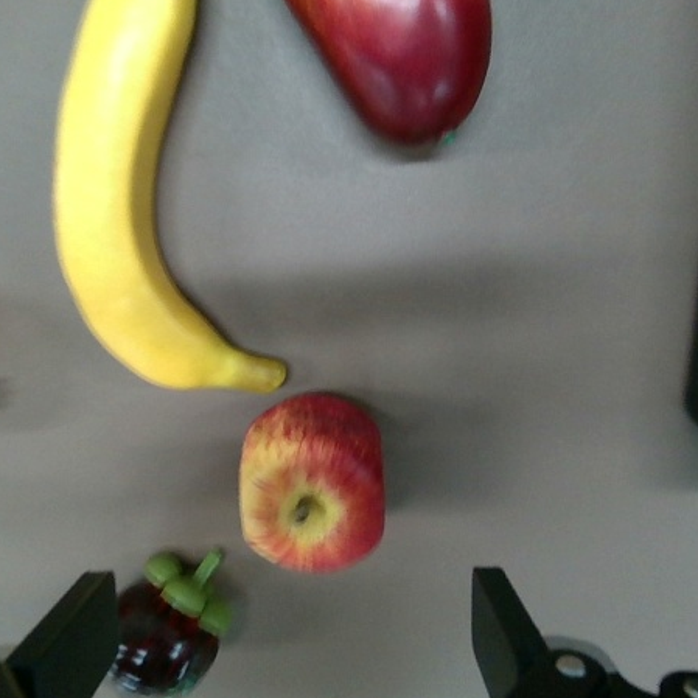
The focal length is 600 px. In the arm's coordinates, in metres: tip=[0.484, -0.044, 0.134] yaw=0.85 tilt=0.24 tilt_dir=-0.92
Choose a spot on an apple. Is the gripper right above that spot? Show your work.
Apple: at (311, 504)
Where the gripper would land: (320, 436)
Gap right in the picture ~ -0.003 m
Gap up in the picture ~ -0.027 m
Picture right, in the arm's axes = (cos(yaw), sin(yaw)) = (cos(0.85), sin(0.85)) = (0.660, 0.751)
Picture up, in the arm's axes = (-sin(yaw), cos(yaw)) = (-0.751, 0.660)
Move = gap right * picture right + gap up * picture up = -0.003 * (0.660, 0.751) + (-0.027) * (-0.751, 0.660) = (0.018, -0.020) m
Goal = tip + move = (0.484, -0.044) + (0.018, -0.020) = (0.502, -0.064) m
Length of the move = sqrt(0.018**2 + (-0.020)**2) = 0.027 m
Lined up (within 0.02 m)? 0.027 >= 0.02, so no
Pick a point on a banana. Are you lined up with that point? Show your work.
Banana: at (139, 17)
Where the gripper would land: (320, 436)
Gap right in the picture ~ -0.061 m
Gap up in the picture ~ 0.159 m
Picture right, in the arm's axes = (cos(yaw), sin(yaw)) = (cos(0.85), sin(0.85)) = (0.660, 0.751)
Picture up, in the arm's axes = (-sin(yaw), cos(yaw)) = (-0.751, 0.660)
Move = gap right * picture right + gap up * picture up = -0.061 * (0.660, 0.751) + 0.159 * (-0.751, 0.660) = (-0.160, 0.059) m
Goal = tip + move = (0.484, -0.044) + (-0.160, 0.059) = (0.324, 0.015) m
Length of the move = sqrt((-0.160)**2 + 0.059**2) = 0.171 m
Lined up (within 0.02 m)? 0.171 >= 0.02, so no
